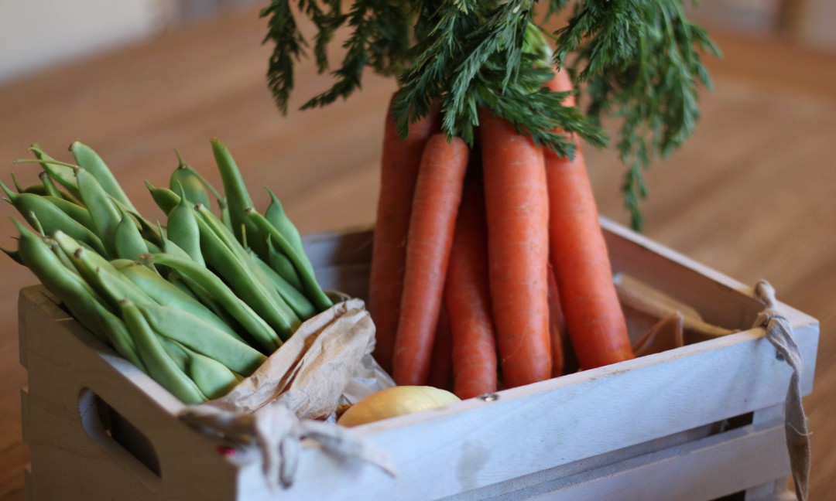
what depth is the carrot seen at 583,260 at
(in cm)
Approximately 81.1 cm
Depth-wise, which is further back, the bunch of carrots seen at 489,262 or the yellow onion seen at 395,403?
The bunch of carrots
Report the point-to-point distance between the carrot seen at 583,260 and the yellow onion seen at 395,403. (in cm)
Approximately 18.0 cm
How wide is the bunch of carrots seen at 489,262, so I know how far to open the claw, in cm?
Approximately 13.9 cm
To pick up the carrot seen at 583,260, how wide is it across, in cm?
Approximately 3.2 cm
